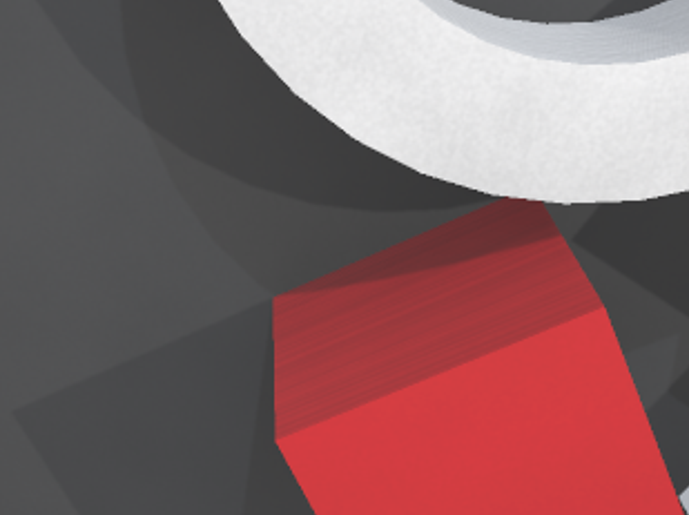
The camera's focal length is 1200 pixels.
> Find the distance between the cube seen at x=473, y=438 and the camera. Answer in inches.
5.9 inches
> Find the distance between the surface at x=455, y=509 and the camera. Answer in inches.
6.1 inches
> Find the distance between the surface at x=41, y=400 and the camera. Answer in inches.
7.6 inches
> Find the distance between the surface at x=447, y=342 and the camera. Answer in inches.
6.0 inches
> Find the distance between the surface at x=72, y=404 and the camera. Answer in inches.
7.7 inches
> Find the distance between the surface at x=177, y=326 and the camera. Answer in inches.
7.5 inches
